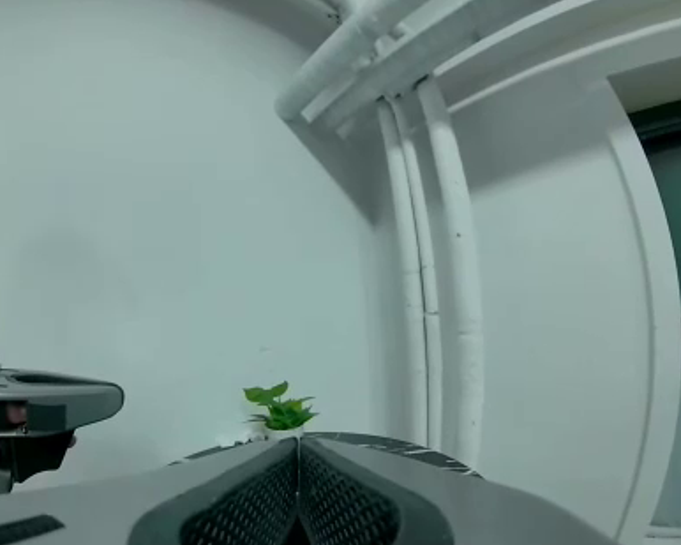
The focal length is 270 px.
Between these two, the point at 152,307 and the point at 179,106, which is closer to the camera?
the point at 152,307

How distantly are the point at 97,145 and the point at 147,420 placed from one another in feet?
2.637

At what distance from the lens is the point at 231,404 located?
700 mm

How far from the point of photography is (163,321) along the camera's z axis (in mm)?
623

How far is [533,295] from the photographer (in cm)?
79.6

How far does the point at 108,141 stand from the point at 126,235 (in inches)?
12.14

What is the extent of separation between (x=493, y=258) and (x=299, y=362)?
776 millimetres

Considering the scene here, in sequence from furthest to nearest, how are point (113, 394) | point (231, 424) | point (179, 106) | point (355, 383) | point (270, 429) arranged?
point (355, 383), point (179, 106), point (231, 424), point (270, 429), point (113, 394)

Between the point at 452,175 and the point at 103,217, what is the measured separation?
1.046 metres

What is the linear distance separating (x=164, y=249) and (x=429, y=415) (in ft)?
3.246

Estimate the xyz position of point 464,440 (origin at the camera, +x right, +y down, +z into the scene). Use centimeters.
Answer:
(40.4, 50.2, 70.7)

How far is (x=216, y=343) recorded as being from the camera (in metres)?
0.713

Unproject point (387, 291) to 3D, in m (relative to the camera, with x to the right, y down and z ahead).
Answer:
(0.215, 0.086, 1.230)

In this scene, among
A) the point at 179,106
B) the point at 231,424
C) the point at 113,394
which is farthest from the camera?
the point at 179,106

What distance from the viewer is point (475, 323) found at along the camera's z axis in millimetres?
765

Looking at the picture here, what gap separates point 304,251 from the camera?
1.014 meters

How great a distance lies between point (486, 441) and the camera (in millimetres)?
801

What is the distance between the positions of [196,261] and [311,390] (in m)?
0.600

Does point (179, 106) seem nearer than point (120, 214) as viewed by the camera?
No

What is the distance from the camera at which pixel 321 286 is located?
1041 mm

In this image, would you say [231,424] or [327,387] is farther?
[327,387]

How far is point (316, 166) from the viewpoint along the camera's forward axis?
1.159 m

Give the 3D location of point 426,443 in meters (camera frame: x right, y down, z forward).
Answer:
(0.314, 0.578, 0.802)
